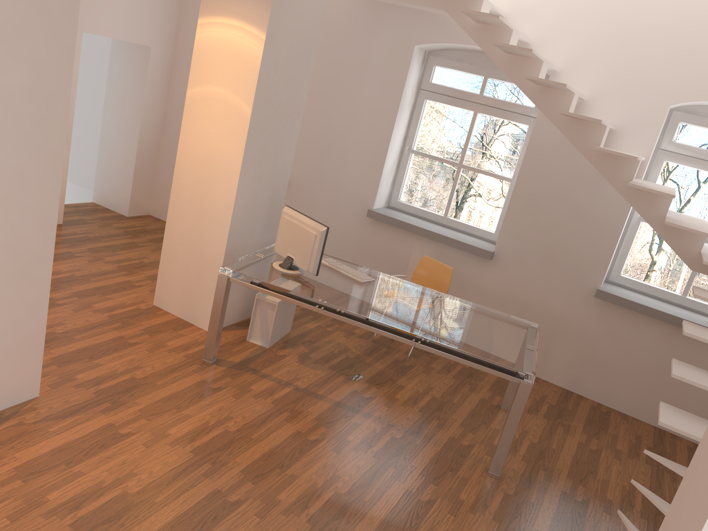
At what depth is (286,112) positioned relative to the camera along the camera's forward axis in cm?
487

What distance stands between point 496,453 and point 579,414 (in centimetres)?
157

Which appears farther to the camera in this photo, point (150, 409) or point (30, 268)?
point (150, 409)

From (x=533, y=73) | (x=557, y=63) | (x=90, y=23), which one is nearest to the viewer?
(x=533, y=73)

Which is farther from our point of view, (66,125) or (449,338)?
(449,338)

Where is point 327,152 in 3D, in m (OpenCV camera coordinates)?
(-0.28, -1.18, 6.41)

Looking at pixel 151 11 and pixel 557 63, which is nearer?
pixel 557 63

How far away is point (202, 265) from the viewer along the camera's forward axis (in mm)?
4914

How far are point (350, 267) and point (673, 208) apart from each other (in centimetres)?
417

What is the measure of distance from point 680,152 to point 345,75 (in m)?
3.17

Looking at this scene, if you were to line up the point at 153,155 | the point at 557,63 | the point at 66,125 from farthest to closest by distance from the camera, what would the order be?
the point at 153,155 > the point at 557,63 > the point at 66,125

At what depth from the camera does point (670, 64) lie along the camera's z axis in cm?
488

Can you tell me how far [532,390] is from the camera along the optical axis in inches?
214

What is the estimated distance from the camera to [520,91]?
24.4 ft

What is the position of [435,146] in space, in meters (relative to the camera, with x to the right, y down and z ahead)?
(1.07, -1.55, 8.04)

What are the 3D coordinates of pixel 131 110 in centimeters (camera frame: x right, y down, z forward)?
(-257, -180, 710)

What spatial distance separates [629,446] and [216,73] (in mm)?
4314

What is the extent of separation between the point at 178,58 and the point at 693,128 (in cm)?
582

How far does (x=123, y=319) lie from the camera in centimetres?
484

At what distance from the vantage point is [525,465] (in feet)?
13.8

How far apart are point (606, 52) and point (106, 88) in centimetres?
545

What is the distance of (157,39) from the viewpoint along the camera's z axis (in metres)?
6.86

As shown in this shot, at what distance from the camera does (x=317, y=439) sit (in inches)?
154
